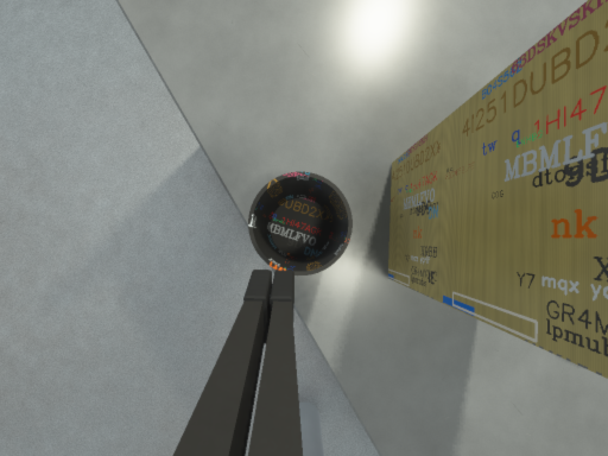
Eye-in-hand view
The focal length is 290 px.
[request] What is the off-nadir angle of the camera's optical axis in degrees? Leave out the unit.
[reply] 2
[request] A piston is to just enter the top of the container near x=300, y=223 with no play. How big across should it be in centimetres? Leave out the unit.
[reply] 5.0
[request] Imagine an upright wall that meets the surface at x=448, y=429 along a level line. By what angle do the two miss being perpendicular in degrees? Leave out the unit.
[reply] 0
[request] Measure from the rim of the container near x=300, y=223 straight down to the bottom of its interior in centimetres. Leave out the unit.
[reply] 6.4
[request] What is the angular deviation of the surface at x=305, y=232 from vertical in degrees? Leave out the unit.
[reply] 90
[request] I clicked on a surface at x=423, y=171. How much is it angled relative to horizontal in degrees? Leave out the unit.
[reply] 90
